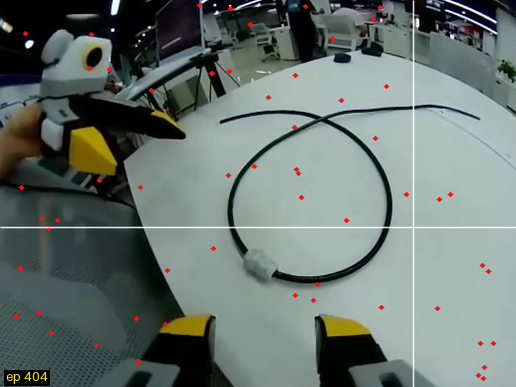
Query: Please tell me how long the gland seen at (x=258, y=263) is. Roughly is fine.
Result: Roughly 34 mm
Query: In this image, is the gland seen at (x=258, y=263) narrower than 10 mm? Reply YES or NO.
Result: NO
